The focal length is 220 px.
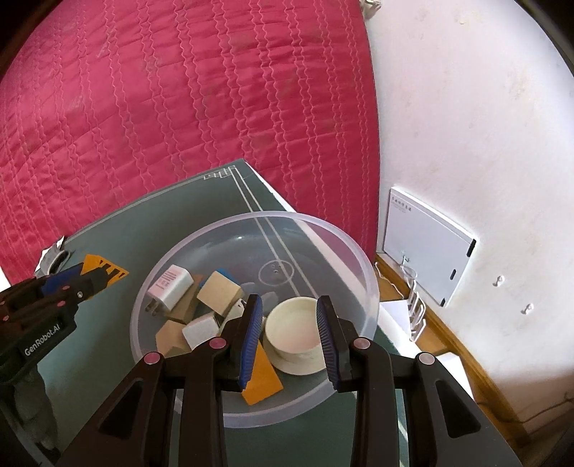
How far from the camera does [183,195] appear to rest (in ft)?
1.470

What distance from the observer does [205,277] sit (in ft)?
0.771

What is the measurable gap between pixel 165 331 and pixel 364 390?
175 mm

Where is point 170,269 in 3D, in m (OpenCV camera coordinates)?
(-0.121, 0.027, 0.205)

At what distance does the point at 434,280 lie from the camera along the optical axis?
684 millimetres

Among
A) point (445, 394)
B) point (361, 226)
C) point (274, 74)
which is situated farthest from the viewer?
point (361, 226)

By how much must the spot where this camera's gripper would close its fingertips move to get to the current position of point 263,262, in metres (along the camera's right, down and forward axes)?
(-0.028, -0.015, 0.116)

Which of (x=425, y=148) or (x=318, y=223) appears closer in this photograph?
(x=318, y=223)

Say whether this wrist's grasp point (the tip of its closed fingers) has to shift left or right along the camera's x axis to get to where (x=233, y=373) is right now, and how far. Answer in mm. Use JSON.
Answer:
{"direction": "left", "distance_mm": 20}

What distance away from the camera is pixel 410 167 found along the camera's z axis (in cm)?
65.4

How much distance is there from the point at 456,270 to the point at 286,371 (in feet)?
2.298

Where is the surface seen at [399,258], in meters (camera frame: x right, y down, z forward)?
(0.480, 0.065, 0.861)

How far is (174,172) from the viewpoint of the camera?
0.527 meters

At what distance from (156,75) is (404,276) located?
112.7 centimetres

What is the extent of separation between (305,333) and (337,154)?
64.7 cm

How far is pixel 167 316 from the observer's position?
0.183 metres

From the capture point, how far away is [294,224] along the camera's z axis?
0.262 metres

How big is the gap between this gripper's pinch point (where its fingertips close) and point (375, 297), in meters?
0.069

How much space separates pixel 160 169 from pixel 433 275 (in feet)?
3.148

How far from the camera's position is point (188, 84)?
41.2cm

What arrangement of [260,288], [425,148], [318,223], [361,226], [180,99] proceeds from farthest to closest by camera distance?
[361,226] → [425,148] → [180,99] → [318,223] → [260,288]

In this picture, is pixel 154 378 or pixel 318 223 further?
pixel 318 223

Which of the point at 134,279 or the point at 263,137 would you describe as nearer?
the point at 134,279

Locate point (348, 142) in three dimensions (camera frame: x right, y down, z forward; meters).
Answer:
(0.204, -0.335, 0.665)

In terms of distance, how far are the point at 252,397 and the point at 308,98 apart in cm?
68.0

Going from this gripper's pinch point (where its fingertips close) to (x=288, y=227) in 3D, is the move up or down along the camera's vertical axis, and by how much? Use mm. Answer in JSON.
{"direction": "up", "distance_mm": 55}

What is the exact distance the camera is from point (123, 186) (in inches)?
18.83
